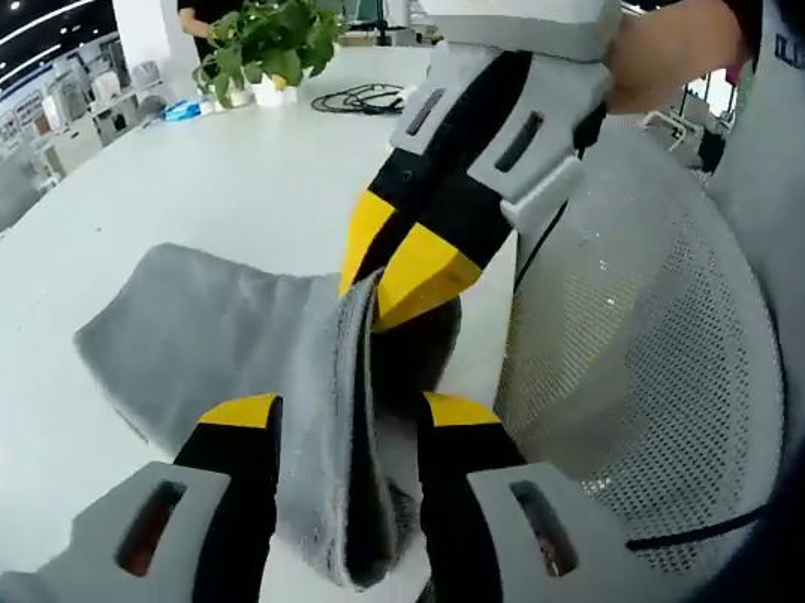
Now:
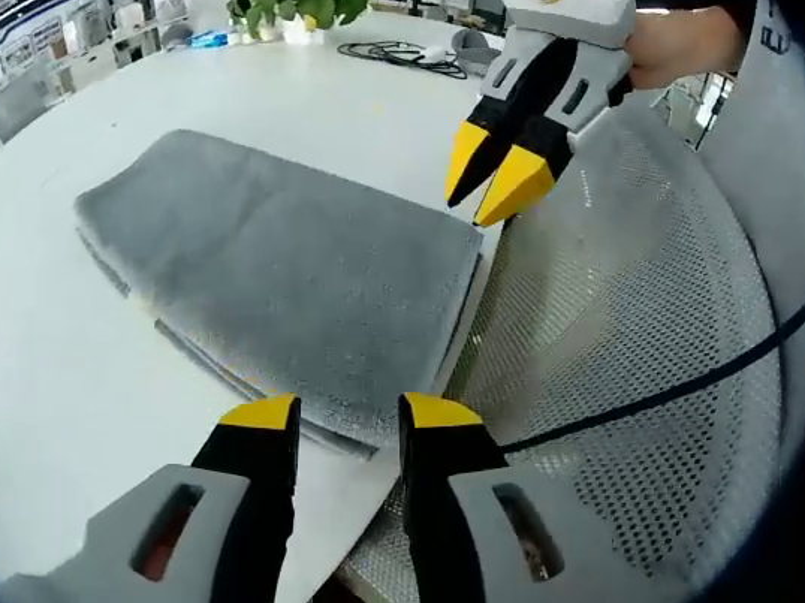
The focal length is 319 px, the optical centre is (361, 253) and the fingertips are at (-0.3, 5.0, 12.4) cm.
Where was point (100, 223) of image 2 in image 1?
[103, 365]
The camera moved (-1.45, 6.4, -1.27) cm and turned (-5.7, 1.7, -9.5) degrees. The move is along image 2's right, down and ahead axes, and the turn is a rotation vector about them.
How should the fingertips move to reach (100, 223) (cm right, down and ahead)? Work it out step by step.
Match in image 1: (103, 365)
Lens distortion: too large to triangulate
Depth: about 21.0 cm
Right of the camera: about -23.0 cm
Down from the camera: about -2.7 cm
Offset = (right, down, depth) - fingertips = (-23.0, -2.7, 21.0) - (-0.3, 5.0, 12.4) = (-22.7, -7.7, 8.6) cm
Between the fingers? no
